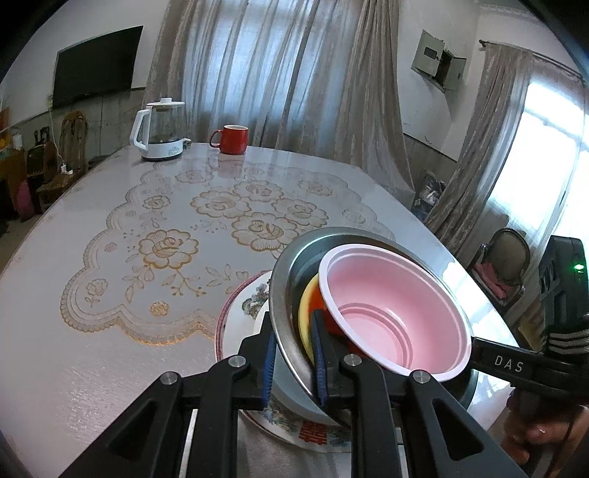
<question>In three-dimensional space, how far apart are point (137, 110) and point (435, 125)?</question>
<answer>approx. 3.06m</answer>
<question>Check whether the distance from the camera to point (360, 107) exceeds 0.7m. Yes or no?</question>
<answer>yes</answer>
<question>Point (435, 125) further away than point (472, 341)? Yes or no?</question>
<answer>yes</answer>
